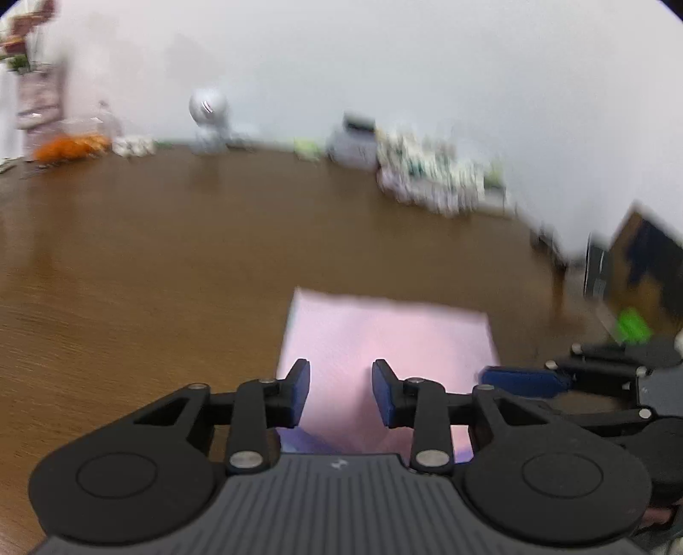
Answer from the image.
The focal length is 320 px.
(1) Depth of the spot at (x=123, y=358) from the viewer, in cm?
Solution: 19.2 cm
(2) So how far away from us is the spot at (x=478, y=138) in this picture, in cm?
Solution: 67.8 cm
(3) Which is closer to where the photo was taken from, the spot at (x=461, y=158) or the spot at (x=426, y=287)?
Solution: the spot at (x=426, y=287)
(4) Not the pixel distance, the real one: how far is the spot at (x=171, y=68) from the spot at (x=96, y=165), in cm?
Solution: 27.7 cm
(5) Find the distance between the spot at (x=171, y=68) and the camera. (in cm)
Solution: 52.3 cm
